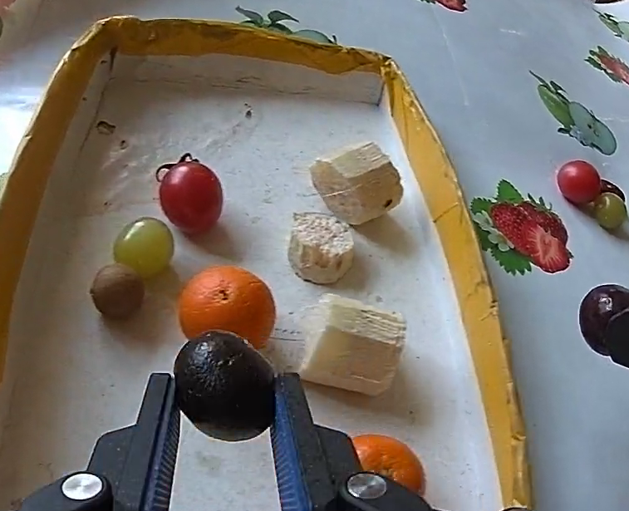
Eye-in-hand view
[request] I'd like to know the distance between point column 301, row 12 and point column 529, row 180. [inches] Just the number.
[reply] 7.6
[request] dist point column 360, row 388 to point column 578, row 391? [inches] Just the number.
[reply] 4.6
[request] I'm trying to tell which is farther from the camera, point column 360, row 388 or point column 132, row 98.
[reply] point column 132, row 98
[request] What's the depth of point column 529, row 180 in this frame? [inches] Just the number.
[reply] 12.1
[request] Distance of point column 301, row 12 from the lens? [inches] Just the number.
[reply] 13.2
